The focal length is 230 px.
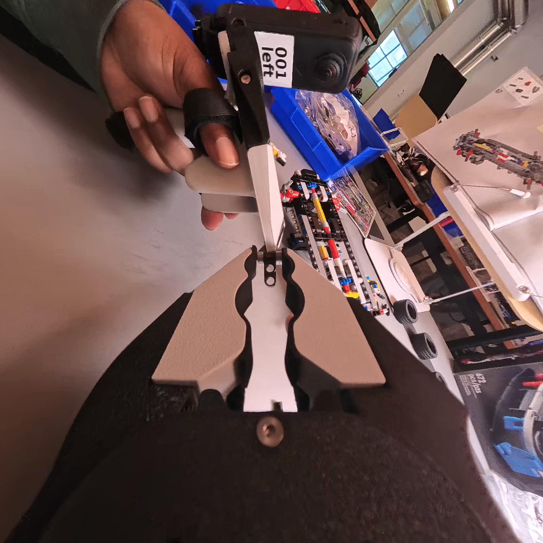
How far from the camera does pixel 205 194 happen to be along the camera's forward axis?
0.584ft

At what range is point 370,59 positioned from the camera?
15.708 feet

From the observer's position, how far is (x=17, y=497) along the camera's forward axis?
0.301 feet

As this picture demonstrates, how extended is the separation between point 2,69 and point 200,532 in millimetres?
290

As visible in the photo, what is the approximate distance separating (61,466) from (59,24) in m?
0.231

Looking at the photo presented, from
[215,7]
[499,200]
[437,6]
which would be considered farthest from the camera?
[437,6]

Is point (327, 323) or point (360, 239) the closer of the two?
point (327, 323)

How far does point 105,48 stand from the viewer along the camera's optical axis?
0.146 m

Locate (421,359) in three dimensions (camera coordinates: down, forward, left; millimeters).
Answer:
(152, 394, -260)

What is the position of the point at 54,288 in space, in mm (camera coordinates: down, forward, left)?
(9, 128, 122)

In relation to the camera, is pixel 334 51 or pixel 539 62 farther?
pixel 539 62

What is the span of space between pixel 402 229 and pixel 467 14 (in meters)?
3.502

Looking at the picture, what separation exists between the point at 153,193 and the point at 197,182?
7.5 cm

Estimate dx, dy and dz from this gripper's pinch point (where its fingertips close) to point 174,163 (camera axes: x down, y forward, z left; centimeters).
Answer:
(-6.9, 2.3, 7.4)

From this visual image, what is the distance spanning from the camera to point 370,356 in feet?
0.230

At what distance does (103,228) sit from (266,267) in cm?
11.8

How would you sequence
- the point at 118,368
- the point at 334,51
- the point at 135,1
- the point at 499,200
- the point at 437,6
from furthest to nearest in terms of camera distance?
the point at 437,6 → the point at 499,200 → the point at 334,51 → the point at 135,1 → the point at 118,368

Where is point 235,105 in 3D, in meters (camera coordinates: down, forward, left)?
(-0.111, 0.152, 0.024)

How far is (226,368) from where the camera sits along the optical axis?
67 mm

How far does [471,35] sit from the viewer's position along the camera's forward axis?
358.2 cm

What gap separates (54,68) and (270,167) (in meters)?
0.211

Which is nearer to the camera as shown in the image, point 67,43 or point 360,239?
point 67,43

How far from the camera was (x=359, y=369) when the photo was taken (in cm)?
6.6

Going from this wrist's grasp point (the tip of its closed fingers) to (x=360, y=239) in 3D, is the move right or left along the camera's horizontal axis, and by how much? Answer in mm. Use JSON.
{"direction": "right", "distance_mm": 181}

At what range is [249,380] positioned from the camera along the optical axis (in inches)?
6.41

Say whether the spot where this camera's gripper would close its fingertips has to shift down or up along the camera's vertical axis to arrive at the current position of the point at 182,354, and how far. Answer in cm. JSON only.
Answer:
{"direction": "down", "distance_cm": 4.0}

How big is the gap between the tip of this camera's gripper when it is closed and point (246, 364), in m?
0.090
